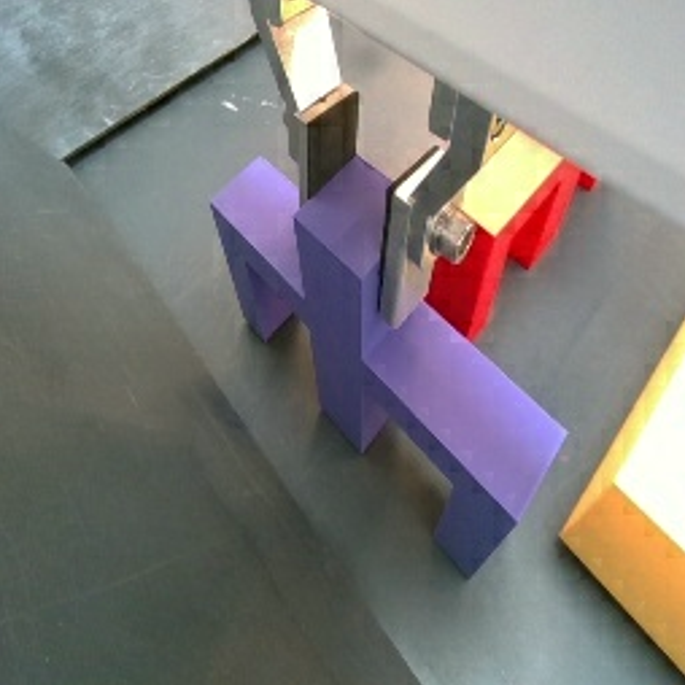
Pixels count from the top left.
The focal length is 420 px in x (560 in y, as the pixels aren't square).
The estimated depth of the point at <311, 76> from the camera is 0.14 m.
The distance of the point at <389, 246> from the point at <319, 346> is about 0.07 m.
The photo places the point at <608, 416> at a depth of 0.21 m.
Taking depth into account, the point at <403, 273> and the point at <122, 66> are 0.30 m apart.
